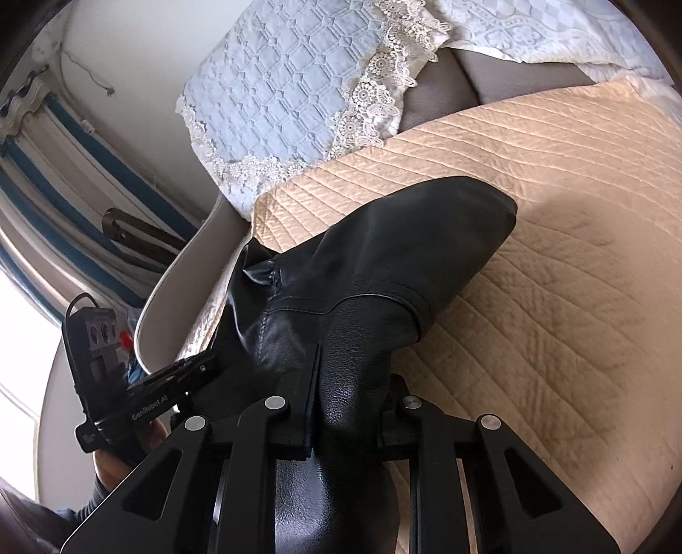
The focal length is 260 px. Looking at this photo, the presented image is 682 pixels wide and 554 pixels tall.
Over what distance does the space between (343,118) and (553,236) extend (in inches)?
16.60

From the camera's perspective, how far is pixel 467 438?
0.215 feet

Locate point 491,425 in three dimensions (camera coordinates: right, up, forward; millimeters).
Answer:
(48, -43, 65)

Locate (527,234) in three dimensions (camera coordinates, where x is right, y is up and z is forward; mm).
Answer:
(189, 55, 213)

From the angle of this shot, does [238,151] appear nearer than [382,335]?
No

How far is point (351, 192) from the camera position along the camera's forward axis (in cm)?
45.1

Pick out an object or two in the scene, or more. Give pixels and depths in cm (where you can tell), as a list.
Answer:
- brown-grey sofa backrest [430,85]: 33.6 cm
- black leather garment [405,247]
- plain white wall [140,51]
- blue-and-white striped curtain [55,141]

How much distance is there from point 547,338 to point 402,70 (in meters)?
0.445

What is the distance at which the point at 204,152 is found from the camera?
67.5cm

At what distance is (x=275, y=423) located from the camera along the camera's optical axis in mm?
74

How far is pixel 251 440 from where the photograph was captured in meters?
0.062

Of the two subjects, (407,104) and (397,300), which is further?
(407,104)

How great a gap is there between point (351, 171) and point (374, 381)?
469mm

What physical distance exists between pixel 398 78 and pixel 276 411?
493 mm

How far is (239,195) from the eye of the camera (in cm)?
73.4

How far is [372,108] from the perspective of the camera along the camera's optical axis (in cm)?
39.5

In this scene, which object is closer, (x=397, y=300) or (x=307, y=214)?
(x=397, y=300)

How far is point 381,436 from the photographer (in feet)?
0.240
